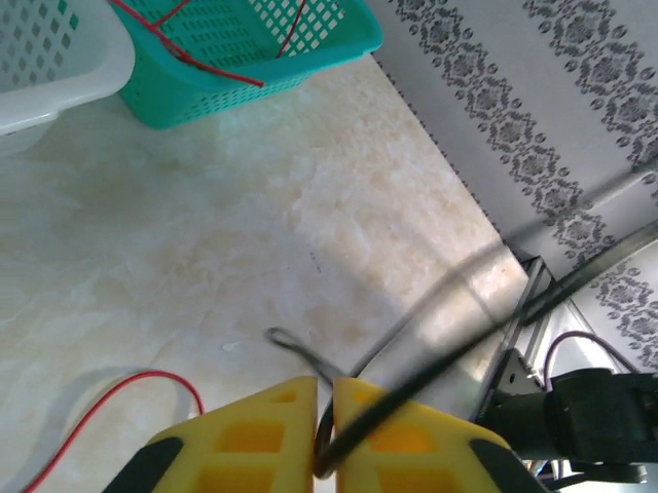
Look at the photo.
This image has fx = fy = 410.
Would rotating the camera to the right push the white basket @ (67, 53) further from the centre of view?
Yes.

To tow the white basket @ (67, 53) closer to the centre of the photo, which side of it should the rope be tied to, right or left?
Right.

